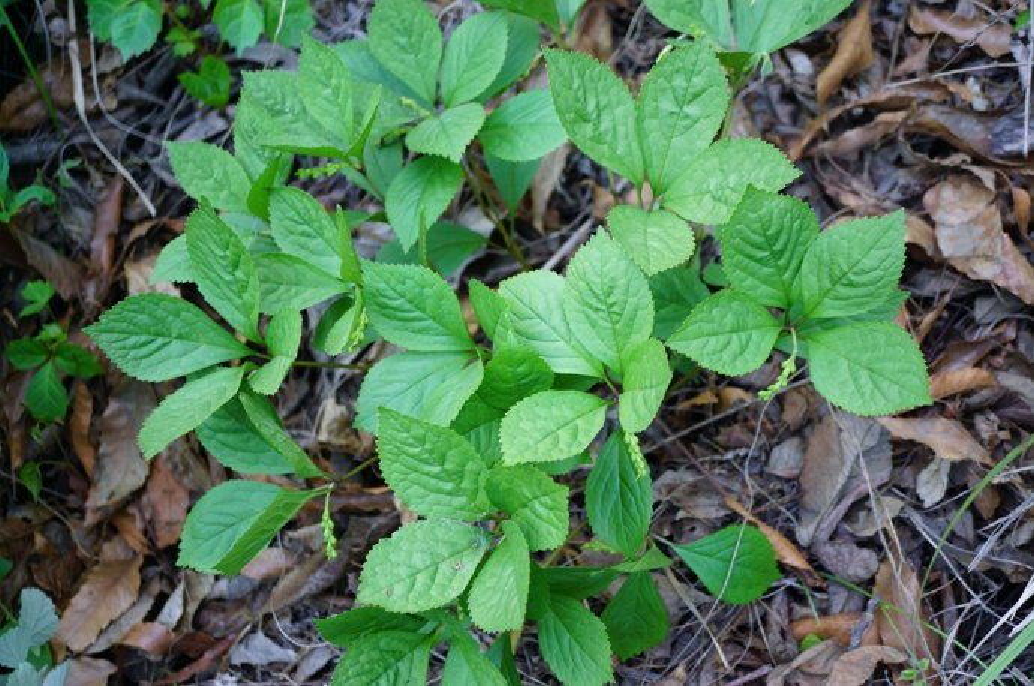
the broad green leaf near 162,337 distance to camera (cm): 67.6
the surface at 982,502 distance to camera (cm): 69.9
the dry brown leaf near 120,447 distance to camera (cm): 85.7
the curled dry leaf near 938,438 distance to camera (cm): 70.8
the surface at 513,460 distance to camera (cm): 58.2
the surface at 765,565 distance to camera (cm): 68.7
